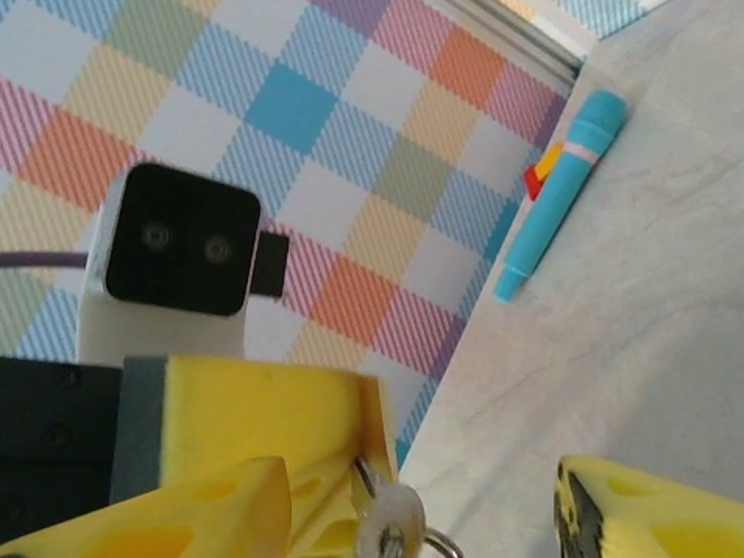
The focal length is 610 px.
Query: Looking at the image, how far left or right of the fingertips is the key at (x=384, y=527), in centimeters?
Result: 0.6 centimeters to the left.
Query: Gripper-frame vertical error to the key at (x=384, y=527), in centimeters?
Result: 0.7 centimeters down.
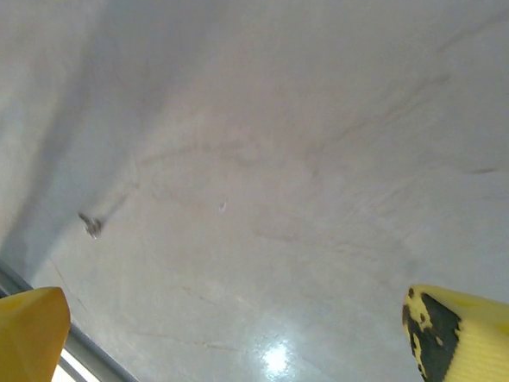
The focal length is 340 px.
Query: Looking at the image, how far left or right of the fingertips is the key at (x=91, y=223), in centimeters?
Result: 13.4 centimeters to the left.
